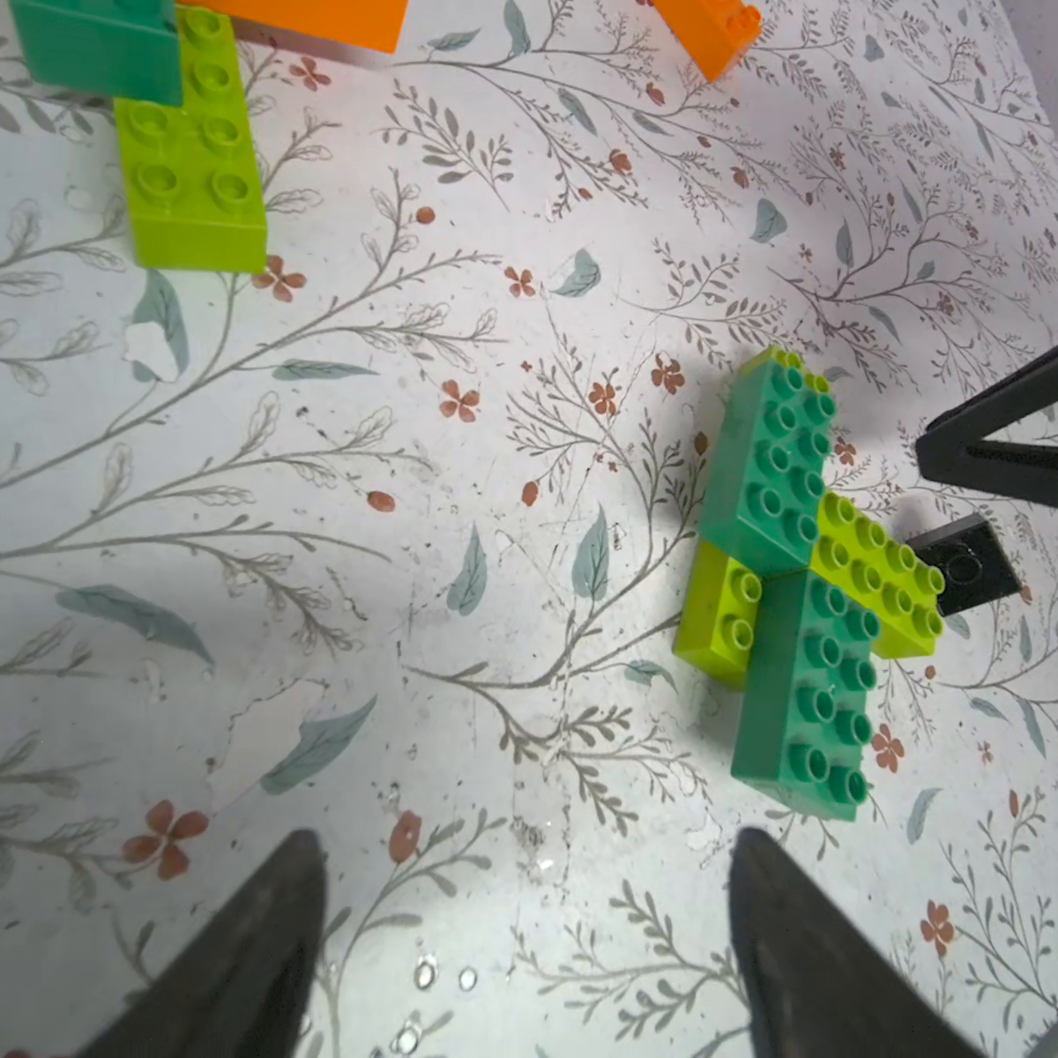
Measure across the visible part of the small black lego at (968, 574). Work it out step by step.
Actual span ≈ 3.8 cm
Opposite edges: (945, 525), (983, 604)
Span in pixels = √((983 - 945)² + (604 - 525)²) = 88 px
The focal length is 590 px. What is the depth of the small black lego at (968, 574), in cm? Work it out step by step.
Depth = focal length × actual span / span in pixels = 590 × 3.8 / 88 = 25.5 cm
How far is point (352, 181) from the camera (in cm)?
19.3
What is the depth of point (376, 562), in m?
0.166
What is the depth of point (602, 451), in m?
0.212
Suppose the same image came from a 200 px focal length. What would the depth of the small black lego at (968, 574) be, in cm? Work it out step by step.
Depth = focal length × actual span / span in pixels = 200 × 3.8 / 88 = 8.6 cm
